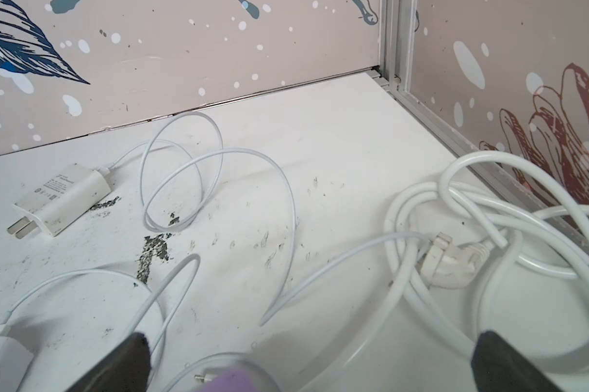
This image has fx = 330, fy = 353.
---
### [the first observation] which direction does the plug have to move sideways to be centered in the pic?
Right.

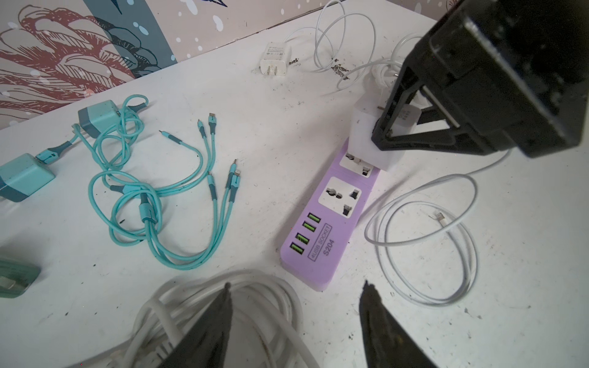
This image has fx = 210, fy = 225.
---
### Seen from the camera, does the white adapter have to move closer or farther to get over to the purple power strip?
Closer.

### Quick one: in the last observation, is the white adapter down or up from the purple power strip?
Up.

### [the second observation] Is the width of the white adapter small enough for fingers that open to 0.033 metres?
Nope.

